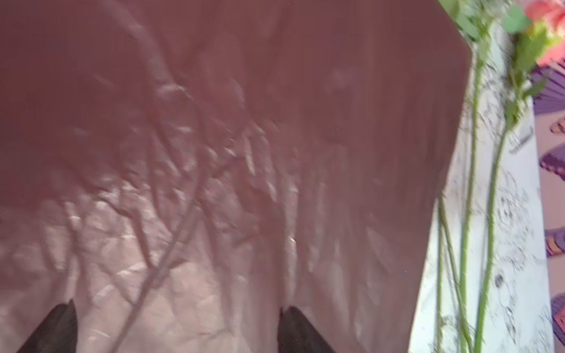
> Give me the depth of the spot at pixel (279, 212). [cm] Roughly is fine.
approximately 27 cm
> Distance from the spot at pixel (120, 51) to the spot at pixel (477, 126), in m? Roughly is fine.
approximately 0.46 m
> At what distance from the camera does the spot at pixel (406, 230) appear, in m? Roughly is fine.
approximately 0.39 m
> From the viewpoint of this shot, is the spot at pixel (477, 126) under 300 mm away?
no
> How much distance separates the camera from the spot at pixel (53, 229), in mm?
approximately 156 mm
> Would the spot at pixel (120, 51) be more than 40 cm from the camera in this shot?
no
